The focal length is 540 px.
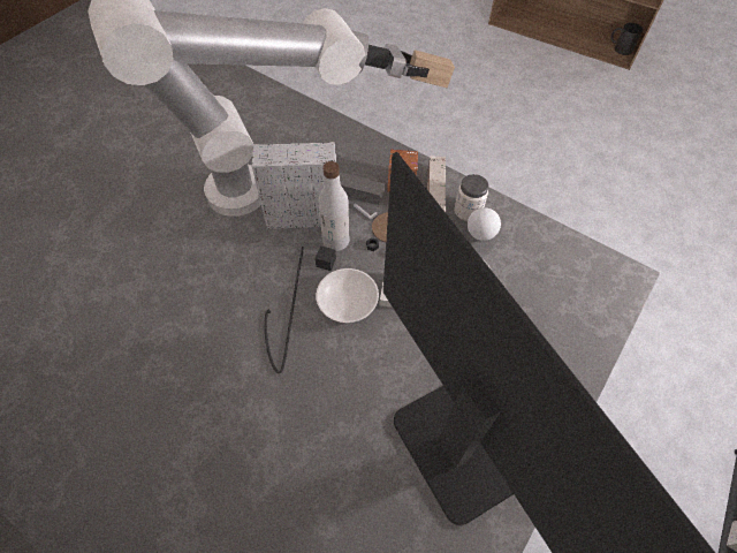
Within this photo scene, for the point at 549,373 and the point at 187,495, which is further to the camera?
the point at 187,495

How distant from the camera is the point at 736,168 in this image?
2.227 meters

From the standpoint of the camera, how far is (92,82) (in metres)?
1.480

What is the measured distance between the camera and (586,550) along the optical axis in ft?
2.135

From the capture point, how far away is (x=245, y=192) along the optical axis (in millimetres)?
1226

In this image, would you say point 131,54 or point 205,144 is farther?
point 205,144

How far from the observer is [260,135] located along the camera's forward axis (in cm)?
137.7

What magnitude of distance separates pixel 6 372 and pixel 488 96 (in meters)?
2.143

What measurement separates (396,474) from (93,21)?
89.7 centimetres

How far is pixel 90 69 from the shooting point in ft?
4.951

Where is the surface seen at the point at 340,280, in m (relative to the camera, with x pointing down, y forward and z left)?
(0.008, 1.129, 0.059)

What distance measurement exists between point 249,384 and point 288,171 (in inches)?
16.57

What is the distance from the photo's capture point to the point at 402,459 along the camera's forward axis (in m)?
0.947

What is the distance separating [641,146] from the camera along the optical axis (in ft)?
7.509

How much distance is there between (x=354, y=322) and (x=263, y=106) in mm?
708

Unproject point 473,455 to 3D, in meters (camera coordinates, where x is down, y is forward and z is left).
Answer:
(0.314, 0.942, -0.185)
